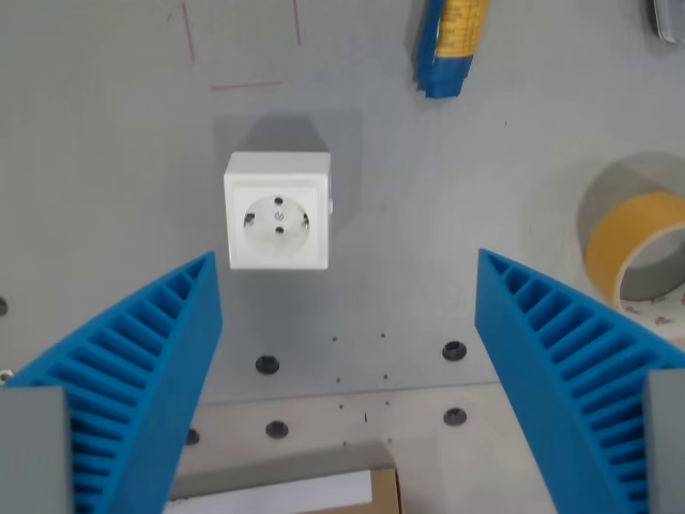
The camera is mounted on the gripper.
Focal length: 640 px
What is the distance between the camera and the surface at (559, 230)? 446mm
What is the distance between the camera and the surface at (423, 307)? 471mm
What is the distance between the camera and the surface at (650, 260)? 455mm
What is the distance between the camera and the surface at (637, 34)? 393mm
What is the distance between the camera and the surface at (264, 336)? 479mm
What is the distance between the camera and the surface at (226, 330)? 476mm
Tell me if the surface at (253, 421) is nearer to the camera than 1000mm. yes
Could you tell me how far apart the surface at (637, 34) and the surface at (253, 421) really are? 380mm
